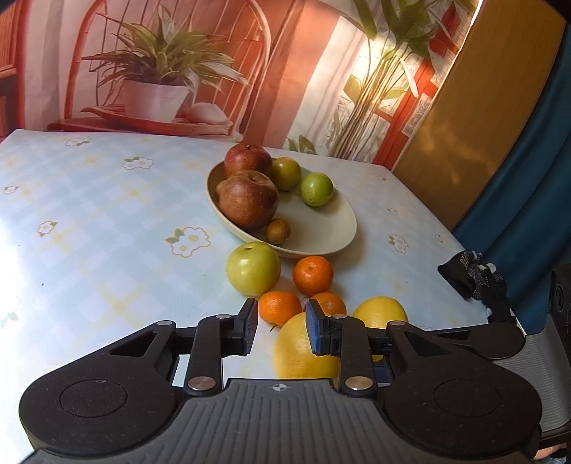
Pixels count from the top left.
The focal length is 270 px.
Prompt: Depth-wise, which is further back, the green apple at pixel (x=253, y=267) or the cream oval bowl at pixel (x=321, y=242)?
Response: cream oval bowl

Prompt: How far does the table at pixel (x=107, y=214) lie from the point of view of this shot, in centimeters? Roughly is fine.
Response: 24

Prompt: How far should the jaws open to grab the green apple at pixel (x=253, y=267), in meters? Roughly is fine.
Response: 0.05

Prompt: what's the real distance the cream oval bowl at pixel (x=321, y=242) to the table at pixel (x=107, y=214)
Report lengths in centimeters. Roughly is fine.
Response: 25

